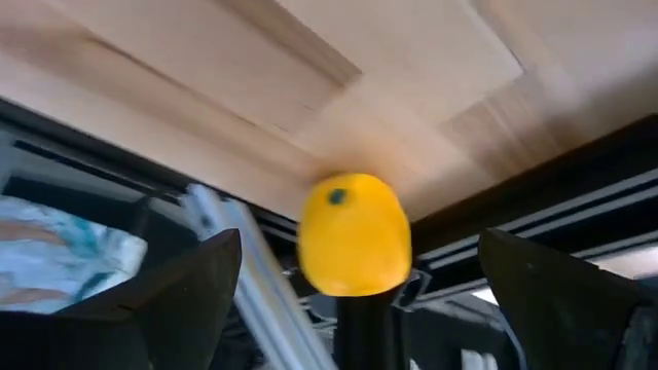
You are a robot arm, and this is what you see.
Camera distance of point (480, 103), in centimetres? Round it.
12 centimetres.

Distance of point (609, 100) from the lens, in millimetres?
114 millimetres.

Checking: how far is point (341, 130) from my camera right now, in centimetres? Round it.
13 centimetres.

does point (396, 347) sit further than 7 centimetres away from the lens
Yes.

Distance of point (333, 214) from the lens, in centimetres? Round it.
13 centimetres.

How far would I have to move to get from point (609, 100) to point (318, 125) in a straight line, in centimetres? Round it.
10 centimetres.

